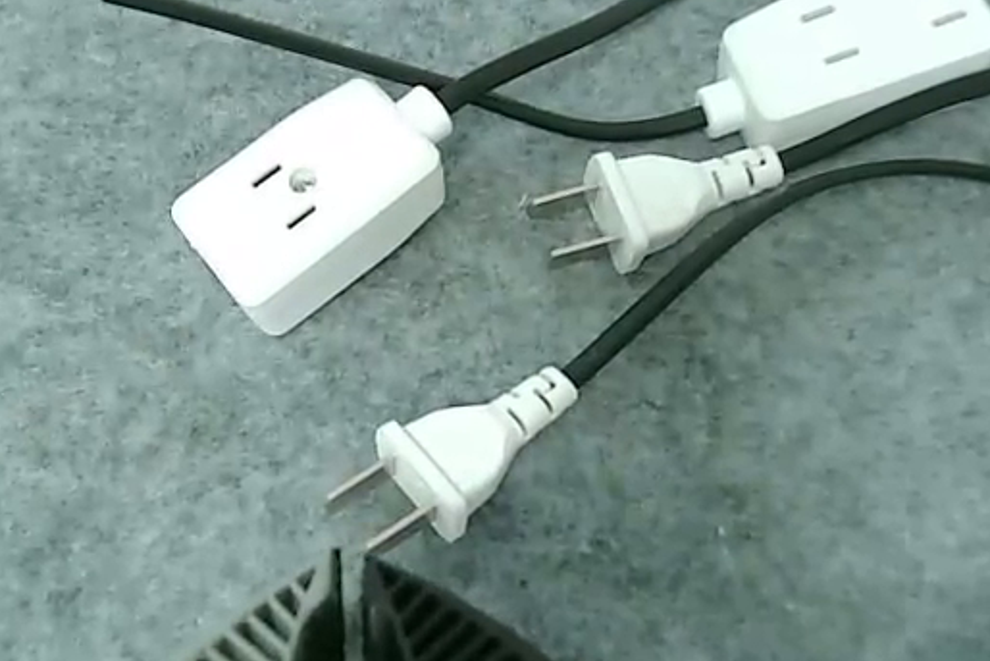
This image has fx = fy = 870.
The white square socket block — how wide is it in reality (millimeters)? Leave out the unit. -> 29
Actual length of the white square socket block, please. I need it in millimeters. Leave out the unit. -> 44
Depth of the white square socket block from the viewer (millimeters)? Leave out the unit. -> 150
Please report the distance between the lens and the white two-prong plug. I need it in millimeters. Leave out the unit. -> 142
